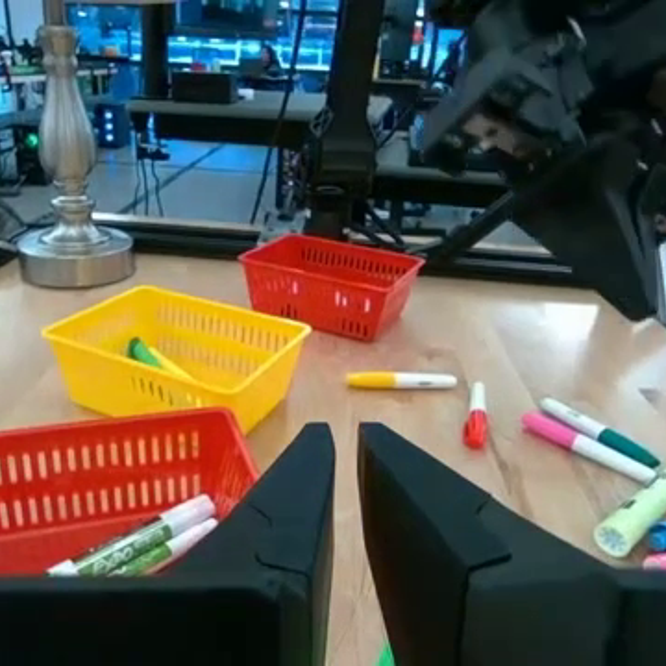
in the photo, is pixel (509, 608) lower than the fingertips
Yes
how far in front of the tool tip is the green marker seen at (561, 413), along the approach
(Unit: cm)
29.1 cm
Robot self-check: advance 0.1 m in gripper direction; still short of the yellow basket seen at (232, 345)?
Yes
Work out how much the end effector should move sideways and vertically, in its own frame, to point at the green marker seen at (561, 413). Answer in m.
Right 0.192 m / down 0.142 m
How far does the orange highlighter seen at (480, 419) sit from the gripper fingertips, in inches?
13.2 in
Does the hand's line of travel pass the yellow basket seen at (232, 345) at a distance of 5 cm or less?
No
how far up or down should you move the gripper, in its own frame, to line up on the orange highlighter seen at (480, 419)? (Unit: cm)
Down 13.9 cm
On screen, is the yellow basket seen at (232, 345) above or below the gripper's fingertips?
Above
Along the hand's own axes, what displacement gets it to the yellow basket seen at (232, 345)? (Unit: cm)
Left 4.8 cm / down 10.5 cm / forward 33.3 cm
